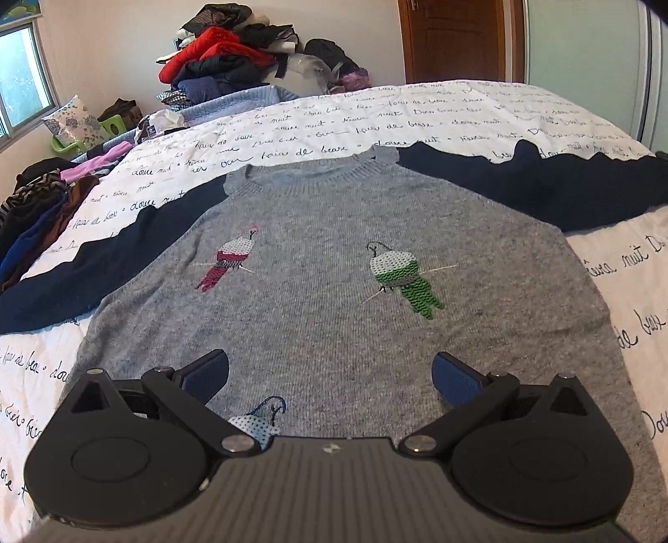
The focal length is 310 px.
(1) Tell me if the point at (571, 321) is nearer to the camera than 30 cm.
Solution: Yes
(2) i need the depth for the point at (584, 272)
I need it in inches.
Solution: About 7 in
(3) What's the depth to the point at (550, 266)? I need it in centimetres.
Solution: About 19 cm
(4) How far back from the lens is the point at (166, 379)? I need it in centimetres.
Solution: About 8 cm
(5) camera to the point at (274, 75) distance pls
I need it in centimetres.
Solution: About 165 cm
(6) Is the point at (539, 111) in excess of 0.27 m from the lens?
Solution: Yes
